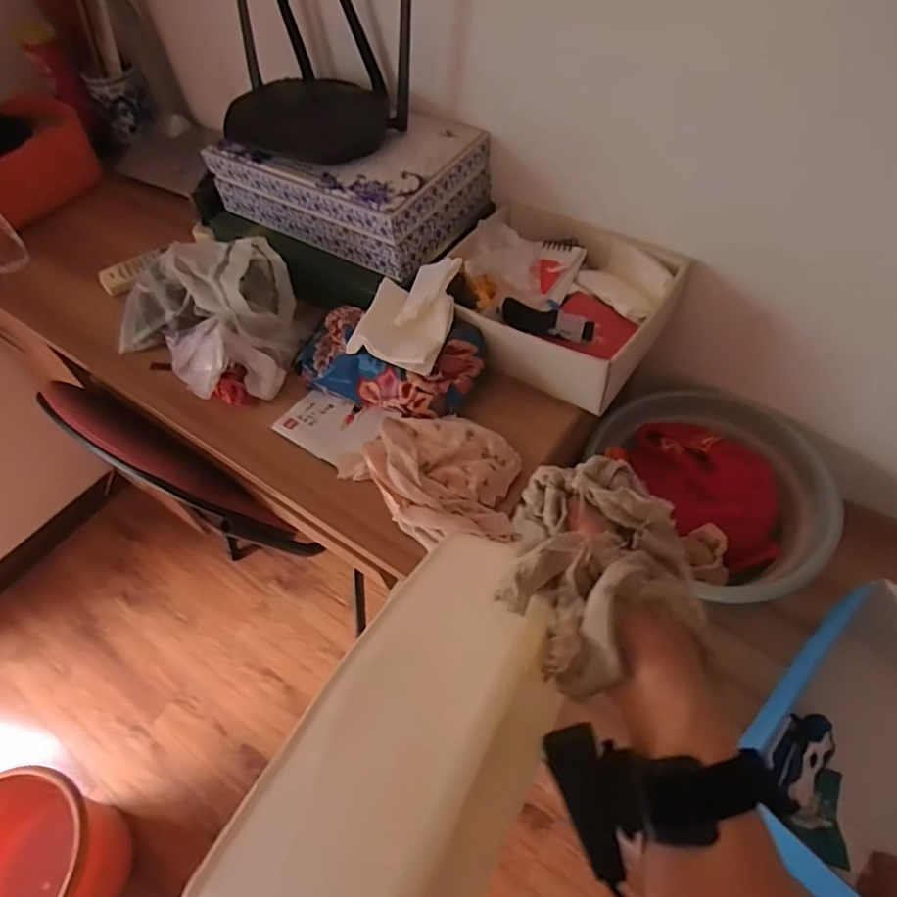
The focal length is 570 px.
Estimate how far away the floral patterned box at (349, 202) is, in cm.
80.2
